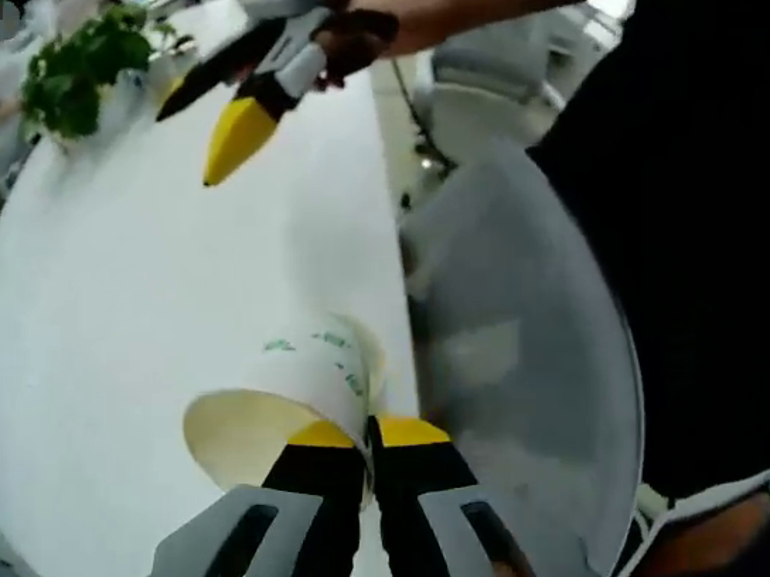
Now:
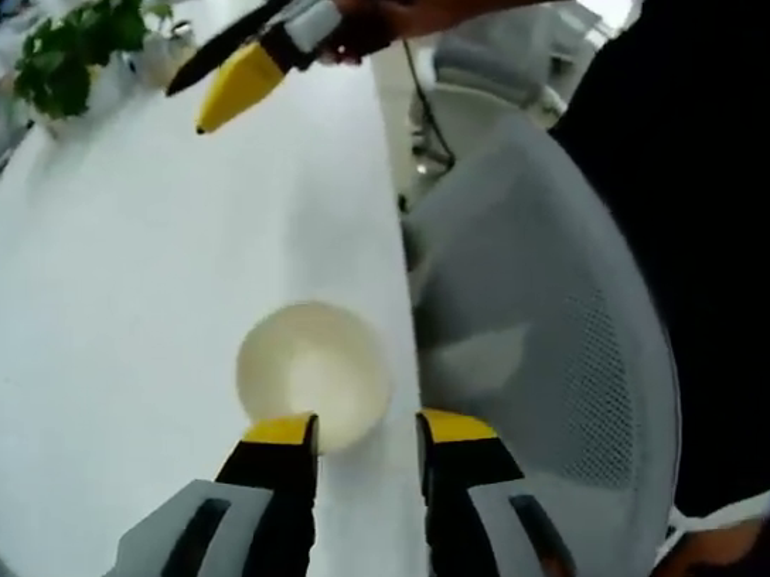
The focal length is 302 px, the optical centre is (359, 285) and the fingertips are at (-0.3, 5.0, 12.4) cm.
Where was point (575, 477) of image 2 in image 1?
[571, 461]
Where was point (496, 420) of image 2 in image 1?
[493, 410]
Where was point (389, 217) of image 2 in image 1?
[387, 226]
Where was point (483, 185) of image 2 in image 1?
[472, 200]
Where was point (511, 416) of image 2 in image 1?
[508, 406]
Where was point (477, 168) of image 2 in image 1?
[467, 183]
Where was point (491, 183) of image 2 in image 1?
[479, 198]
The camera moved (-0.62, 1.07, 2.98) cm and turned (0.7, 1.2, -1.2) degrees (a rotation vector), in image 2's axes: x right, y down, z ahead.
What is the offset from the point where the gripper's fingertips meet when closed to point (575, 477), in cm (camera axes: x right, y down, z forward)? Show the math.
Same point in image 1: (571, 461)
Lens distortion: too large to triangulate
Depth ≈ 13.1 cm
Right of the camera ≈ 14.4 cm
Down from the camera ≈ 12.8 cm
From the fingertips = (right, down, depth) - fingertips = (14.4, 12.8, 13.1) - (-0.3, 5.0, 12.4) = (14.7, 7.8, 0.7) cm
Is that point where the fingertips would close? no
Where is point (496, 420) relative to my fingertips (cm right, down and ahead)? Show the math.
Same point in image 1: (493, 410)
Lens distortion: too large to triangulate
Depth ≈ 20.3 cm
Right of the camera ≈ 10.7 cm
Down from the camera ≈ 10.6 cm
From the fingertips = (right, down, depth) - fingertips = (10.7, 10.6, 20.3) - (-0.3, 5.0, 12.4) = (11.0, 5.6, 7.9) cm
Is that point where the fingertips would close? no
